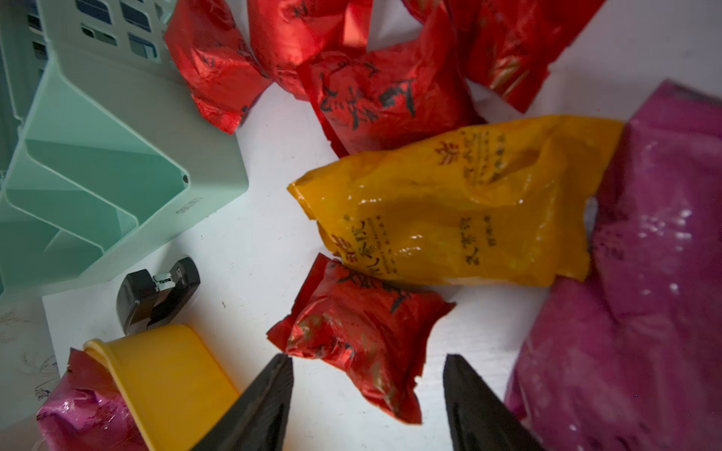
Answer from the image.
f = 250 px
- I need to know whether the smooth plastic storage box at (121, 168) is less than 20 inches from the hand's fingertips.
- yes
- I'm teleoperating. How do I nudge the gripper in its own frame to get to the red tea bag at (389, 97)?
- right: 0.4 inches, then up: 3.4 inches, then forward: 1.6 inches
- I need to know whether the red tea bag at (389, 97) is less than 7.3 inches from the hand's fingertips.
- yes
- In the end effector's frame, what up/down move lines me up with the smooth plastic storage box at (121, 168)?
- up: 1.5 inches
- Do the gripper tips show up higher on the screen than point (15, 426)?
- yes
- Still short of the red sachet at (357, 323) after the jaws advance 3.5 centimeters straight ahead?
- no
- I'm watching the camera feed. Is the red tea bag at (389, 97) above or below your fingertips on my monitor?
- above
